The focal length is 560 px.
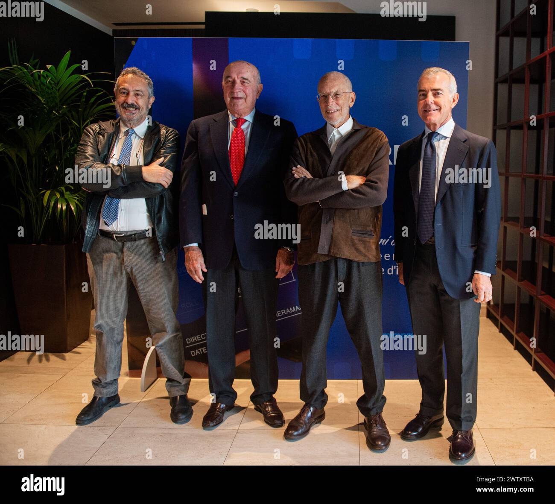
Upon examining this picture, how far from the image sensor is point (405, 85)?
3.48 m

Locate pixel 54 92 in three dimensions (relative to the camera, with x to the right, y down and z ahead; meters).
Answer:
(-1.64, -1.17, 4.08)

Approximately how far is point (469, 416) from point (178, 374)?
161cm

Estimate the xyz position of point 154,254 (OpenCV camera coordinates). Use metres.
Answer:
(-0.69, 0.01, 3.12)

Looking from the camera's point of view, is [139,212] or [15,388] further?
[15,388]

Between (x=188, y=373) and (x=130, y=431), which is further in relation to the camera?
(x=188, y=373)

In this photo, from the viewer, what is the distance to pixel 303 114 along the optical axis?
353 cm

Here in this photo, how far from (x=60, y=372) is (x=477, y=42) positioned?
471 centimetres

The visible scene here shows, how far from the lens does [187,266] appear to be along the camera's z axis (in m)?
3.02

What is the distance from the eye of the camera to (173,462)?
8.87 feet

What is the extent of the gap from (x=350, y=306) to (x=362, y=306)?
2.4 inches

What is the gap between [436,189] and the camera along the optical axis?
2688 mm

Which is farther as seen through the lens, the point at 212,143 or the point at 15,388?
the point at 15,388

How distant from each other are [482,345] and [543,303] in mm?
885

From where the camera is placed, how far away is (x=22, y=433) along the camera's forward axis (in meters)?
3.03

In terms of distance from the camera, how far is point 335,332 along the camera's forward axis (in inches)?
149

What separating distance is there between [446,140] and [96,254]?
1982 mm

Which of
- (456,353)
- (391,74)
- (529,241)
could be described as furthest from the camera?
(529,241)

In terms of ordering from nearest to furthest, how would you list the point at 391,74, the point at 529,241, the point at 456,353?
the point at 456,353 → the point at 391,74 → the point at 529,241

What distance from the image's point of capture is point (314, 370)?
294cm

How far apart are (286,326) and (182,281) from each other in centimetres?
77

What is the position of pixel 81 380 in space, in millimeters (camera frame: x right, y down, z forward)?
(-1348, 886, 3828)

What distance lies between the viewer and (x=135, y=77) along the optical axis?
303 centimetres
